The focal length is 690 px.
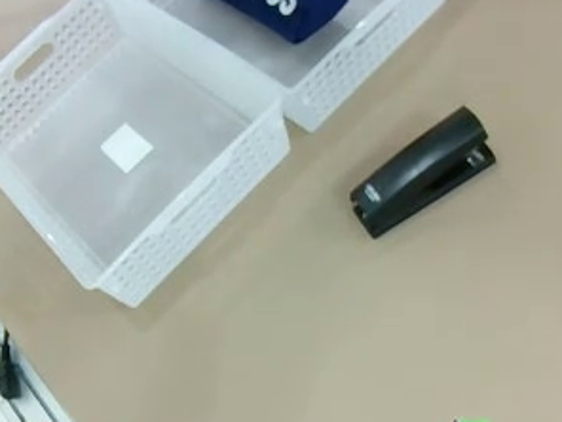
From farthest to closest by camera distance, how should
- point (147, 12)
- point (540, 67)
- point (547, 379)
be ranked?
point (147, 12) → point (540, 67) → point (547, 379)

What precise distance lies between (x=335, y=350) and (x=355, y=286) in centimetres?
5.2

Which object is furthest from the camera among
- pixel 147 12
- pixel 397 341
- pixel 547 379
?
pixel 147 12

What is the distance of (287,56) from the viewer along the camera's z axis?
2.123 feet

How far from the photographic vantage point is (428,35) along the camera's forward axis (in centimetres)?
61.5

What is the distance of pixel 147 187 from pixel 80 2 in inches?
8.55

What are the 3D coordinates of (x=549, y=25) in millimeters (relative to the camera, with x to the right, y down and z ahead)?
(246, -171, 586)

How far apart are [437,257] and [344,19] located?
0.869 ft

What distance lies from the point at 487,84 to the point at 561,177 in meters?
0.11

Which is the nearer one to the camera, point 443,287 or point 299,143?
point 443,287

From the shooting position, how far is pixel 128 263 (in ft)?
1.66

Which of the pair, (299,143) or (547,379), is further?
(299,143)

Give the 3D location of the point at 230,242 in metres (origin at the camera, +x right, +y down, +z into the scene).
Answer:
(-0.041, 0.026, 0.566)

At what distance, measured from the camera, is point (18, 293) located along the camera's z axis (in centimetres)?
60.3

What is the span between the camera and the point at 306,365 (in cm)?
49.8

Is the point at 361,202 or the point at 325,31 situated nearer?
the point at 361,202

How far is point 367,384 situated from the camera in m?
0.48

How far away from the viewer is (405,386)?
47.1 centimetres

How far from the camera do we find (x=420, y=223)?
52.9 centimetres

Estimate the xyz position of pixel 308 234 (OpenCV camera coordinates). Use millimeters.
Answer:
(22, 19, 551)

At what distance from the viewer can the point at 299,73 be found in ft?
2.08

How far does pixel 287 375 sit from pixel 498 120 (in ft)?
0.88

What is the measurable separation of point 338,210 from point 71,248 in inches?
8.61
